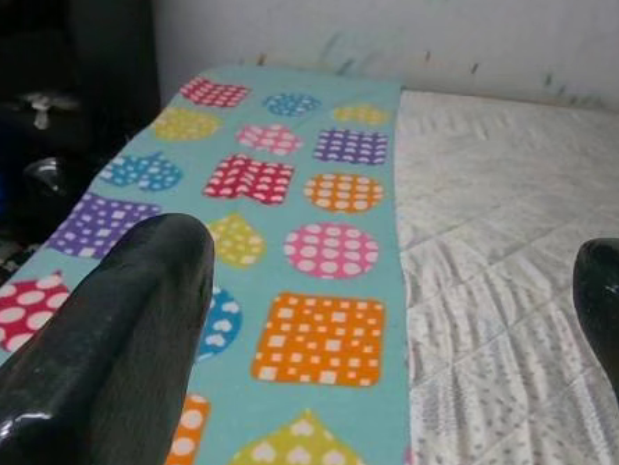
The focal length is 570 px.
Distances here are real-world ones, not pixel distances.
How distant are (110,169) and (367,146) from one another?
17.57 inches

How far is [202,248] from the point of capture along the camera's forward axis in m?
0.096

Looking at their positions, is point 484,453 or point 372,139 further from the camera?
point 372,139

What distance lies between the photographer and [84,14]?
106.3 cm

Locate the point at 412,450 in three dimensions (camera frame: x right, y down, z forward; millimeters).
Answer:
(94, 197, 515)

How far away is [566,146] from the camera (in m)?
1.136

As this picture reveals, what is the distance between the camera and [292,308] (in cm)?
67.6

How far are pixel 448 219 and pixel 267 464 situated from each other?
0.491 metres

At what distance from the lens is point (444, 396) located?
0.568 metres

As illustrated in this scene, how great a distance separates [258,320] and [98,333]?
598 millimetres

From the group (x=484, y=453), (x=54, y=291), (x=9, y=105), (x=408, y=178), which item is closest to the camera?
(x=484, y=453)

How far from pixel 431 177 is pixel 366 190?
0.447 ft

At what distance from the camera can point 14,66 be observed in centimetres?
108.7

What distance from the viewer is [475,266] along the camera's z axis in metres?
0.760

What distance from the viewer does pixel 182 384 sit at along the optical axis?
0.092 m

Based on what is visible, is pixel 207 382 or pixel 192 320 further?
pixel 207 382

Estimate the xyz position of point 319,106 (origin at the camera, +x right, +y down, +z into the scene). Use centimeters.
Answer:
(2.2, -26.5, 119.8)

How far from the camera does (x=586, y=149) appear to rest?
1128 millimetres

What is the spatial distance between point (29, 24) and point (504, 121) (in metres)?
0.950

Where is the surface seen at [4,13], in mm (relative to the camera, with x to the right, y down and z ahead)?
(-525, -380, 1028)

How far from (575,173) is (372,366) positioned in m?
0.655

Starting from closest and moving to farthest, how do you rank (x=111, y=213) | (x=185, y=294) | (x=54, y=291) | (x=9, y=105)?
(x=185, y=294) → (x=54, y=291) → (x=111, y=213) → (x=9, y=105)

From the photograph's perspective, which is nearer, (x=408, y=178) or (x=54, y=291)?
(x=54, y=291)
